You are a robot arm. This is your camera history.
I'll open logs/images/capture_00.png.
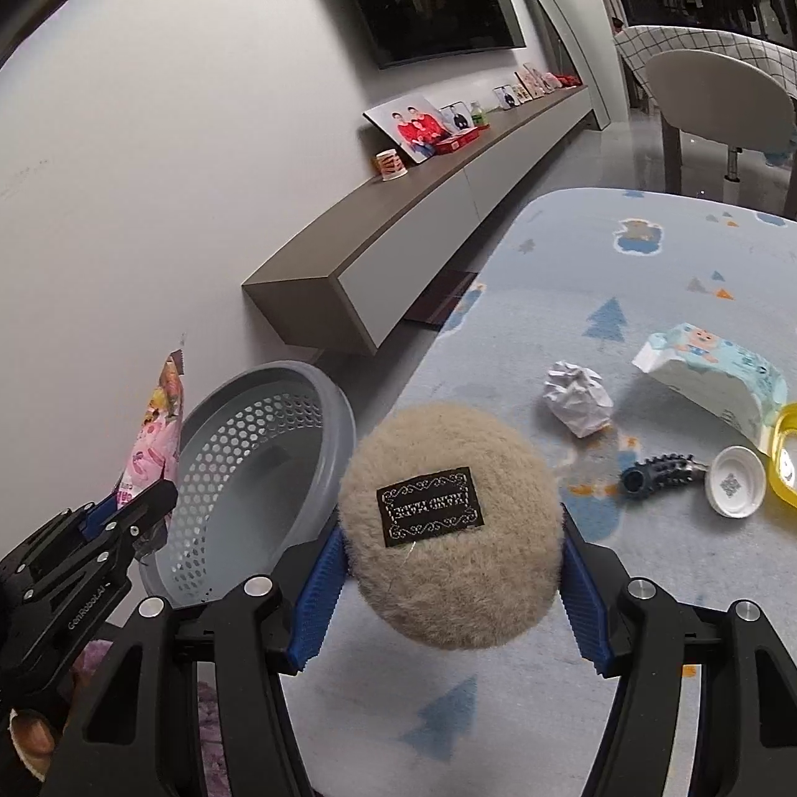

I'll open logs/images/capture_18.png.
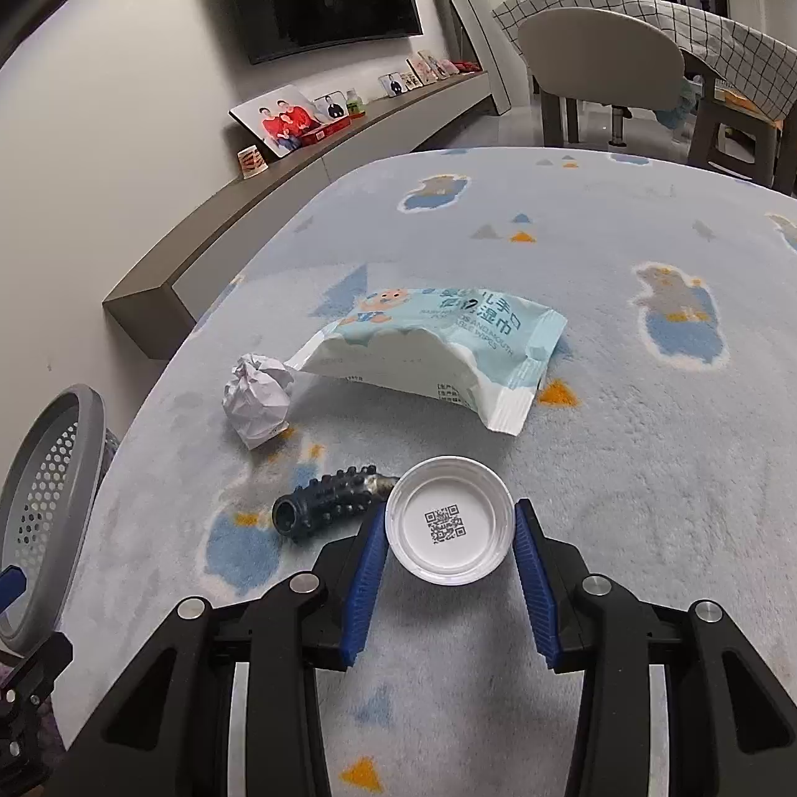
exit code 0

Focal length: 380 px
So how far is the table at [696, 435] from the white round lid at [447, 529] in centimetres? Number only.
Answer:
11.2
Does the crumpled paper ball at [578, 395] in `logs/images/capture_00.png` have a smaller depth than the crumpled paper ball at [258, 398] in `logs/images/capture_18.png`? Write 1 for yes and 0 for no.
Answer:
0
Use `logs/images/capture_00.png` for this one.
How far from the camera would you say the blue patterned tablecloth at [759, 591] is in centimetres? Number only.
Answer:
14.1
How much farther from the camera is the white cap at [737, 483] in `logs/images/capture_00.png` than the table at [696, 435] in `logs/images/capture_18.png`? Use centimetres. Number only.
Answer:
3.6
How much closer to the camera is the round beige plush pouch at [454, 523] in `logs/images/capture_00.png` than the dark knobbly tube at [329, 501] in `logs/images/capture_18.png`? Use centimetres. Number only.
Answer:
4.9
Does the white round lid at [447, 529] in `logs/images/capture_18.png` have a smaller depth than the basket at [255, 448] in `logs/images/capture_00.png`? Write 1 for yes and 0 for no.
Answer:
1
